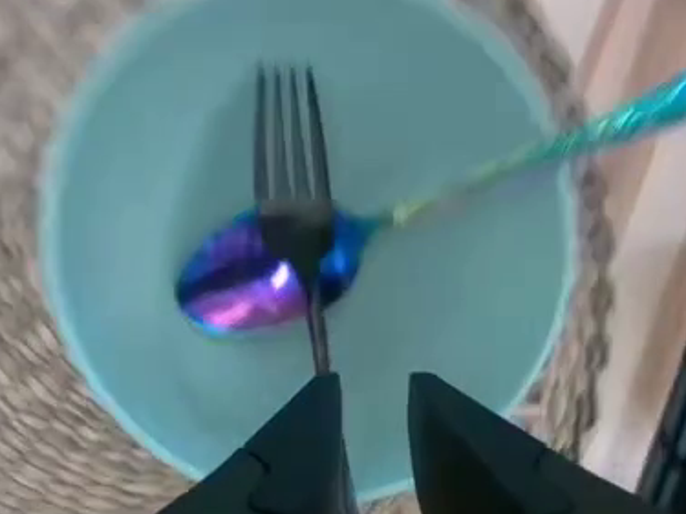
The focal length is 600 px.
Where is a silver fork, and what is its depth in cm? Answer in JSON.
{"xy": [293, 192], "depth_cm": 20.1}
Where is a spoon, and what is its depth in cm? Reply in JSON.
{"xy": [240, 293], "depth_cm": 20.9}
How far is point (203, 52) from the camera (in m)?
0.175
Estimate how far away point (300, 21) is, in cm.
18.1
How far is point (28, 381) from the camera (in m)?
0.223
